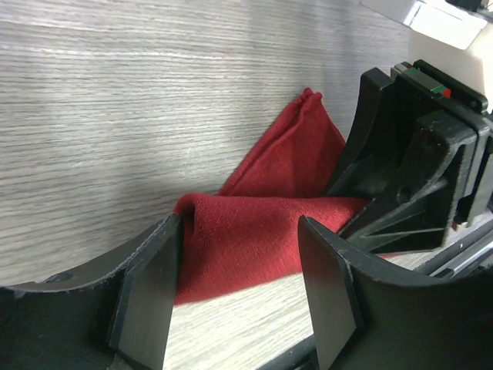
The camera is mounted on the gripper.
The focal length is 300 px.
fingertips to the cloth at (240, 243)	0.014 m
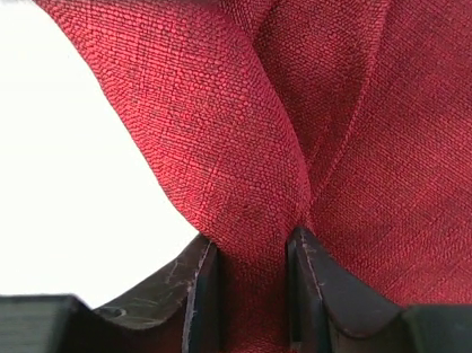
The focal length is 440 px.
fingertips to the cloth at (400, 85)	0.066 m
